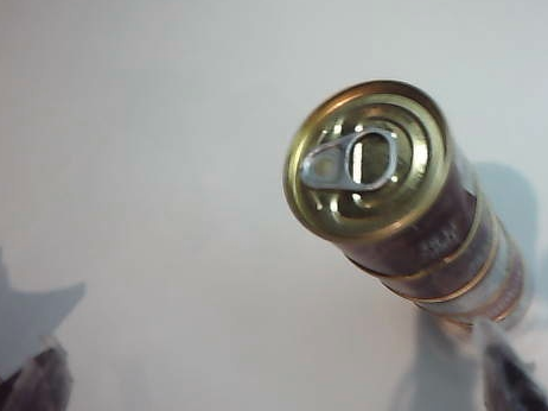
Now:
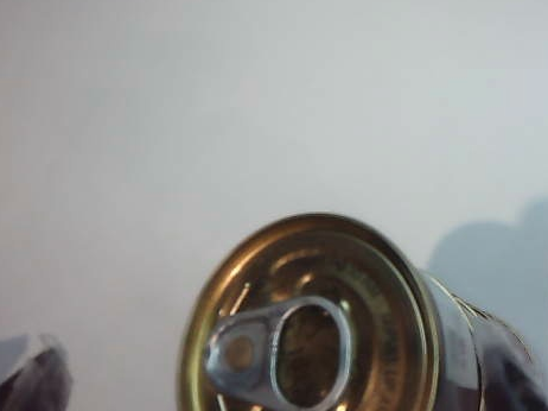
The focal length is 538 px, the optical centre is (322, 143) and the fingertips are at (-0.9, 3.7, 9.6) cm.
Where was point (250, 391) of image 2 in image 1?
[333, 183]
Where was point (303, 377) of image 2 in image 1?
[366, 171]
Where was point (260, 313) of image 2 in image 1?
[336, 142]
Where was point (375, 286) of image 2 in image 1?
[412, 119]
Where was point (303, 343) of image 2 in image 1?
[365, 154]
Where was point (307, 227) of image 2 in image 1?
[367, 91]
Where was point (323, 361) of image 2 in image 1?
[378, 162]
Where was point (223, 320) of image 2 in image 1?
[310, 151]
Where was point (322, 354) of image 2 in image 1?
[377, 158]
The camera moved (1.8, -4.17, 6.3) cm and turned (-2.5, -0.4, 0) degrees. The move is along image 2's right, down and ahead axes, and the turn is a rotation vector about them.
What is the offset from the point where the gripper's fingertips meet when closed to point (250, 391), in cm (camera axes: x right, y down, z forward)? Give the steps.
In image 1: (333, 183)
Lens distortion: small
With the camera's turn undone = (333, 183) rotated by (2.5, 0.4, 0) degrees = (337, 159)
Parallax in y = 159 − 391 = -232 px
Pixels from centre = 159 − 143 = 16 px
Depth = (focal length × move down − pixels from centre × move ahead) / parallax = (538 × (-4.17) − 16 × 6.3) / (-232) = (-2243.46 − 100.8) / (-232) = -2344.26 / (-232) = 10.1 cm
Right of the camera = (x − centre x) × depth / focal length = (250 − 322) × 10.1 / 538 = -1.4 cm
Down from the camera = (y − centre y) × depth / focal length = (391 − 143) × 10.1 / 538 = 4.7 cm
Offset = (right, down, depth) − fingertips = (-1.4, 4.7, 10.1) − (-0.9, 3.7, 9.6) = (-0.5, 1.0, 0.5) cm
Between the fingers? maybe
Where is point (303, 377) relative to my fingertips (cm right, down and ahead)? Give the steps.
In image 1: (366, 171)
Lens distortion: small
With the camera's turn undone = (366, 171) rotated by (2.5, 0.4, 0) degrees = (370, 148)
Parallax in y = 148 − 377 = -229 px
Pixels from centre = 148 − 143 = 5 px
Depth = (focal length × move down − pixels from centre × move ahead) / parallax = (538 × (-4.17) − 5 × 6.3) / (-229) = (-2243.46 − 31.5) / (-229) = -2274.96 / (-229) = 9.9 cm
Right of the camera = (x − centre x) × depth / focal length = (303 − 322) × 9.9 / 538 = -0.3 cm
Down from the camera = (y − centre y) × depth / focal length = (377 − 143) × 9.9 / 538 = 4.3 cm
Offset = (right, down, depth) − fingertips = (-0.3, 4.3, 9.9) − (-0.9, 3.7, 9.6) = (0.6, 0.6, 0.3) cm
Between the fingers? yes
